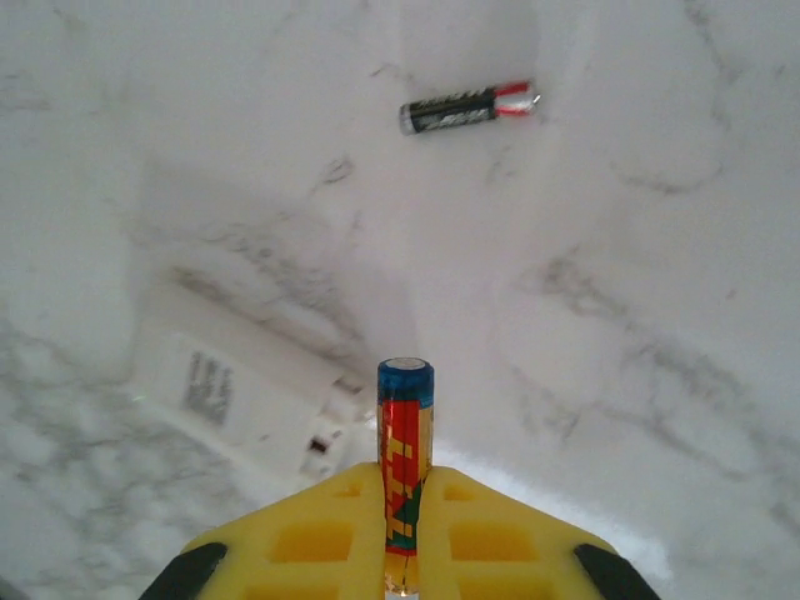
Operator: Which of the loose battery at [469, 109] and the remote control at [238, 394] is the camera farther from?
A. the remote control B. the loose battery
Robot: A. the remote control
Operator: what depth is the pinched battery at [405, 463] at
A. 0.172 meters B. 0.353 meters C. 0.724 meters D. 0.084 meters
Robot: D. 0.084 meters
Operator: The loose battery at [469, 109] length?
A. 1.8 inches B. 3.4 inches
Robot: A. 1.8 inches
